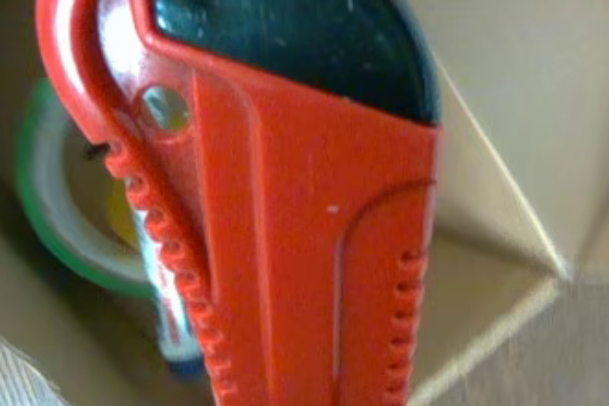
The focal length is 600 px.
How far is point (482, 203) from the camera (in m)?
0.201
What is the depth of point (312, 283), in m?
0.070
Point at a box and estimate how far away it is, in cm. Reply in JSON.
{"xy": [587, 4], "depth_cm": 22.6}
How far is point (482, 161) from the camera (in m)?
0.185
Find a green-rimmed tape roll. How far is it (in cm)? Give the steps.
Pixel: (95, 253)
Opposite edges: (25, 121), (111, 290)
Span in the image = √((111 − 25)² + (290 − 121)²) = 190 px
Real span ≈ 6.2 cm
Depth = focal length × real span ÷ span in the image = 600 × 6.2 ÷ 190 = 19.6 cm
